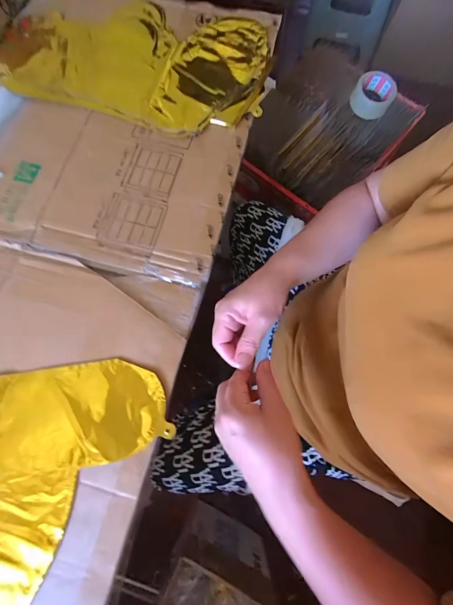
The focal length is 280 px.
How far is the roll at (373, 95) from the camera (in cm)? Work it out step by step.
Edges: (372, 71), (372, 120)
Physical span ≈ 12.7 cm
Apparent span = 120 - 71 = 49 px
Distance = focal length · physical span / apparent span = 280 · 12.7 / 49 = 72.6 cm
